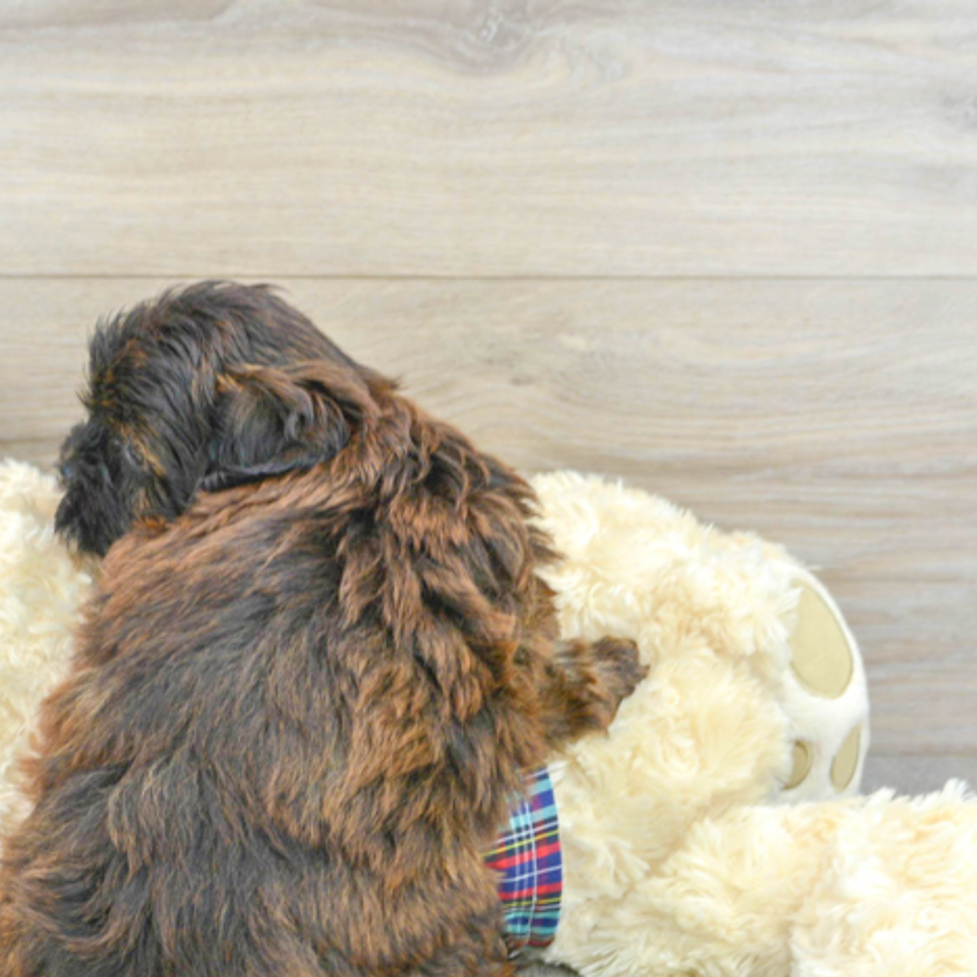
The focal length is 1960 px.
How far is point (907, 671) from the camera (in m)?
0.780
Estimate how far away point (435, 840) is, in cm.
56.1
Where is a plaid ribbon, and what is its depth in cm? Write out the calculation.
Location: (531, 867)
Edges: (527, 948), (537, 771)
Size in the image = √((537 - 527)² + (948 - 771)²) = 177 px
Physical size ≈ 5.6 cm
Distance from the camera = focal length · physical size / size in the image = 1960 · 5.6 / 177 = 62.0 cm
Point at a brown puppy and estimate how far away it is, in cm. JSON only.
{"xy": [276, 754], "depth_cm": 54.1}
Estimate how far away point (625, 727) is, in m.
0.637
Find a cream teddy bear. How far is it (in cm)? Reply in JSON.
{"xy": [646, 819], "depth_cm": 64.2}
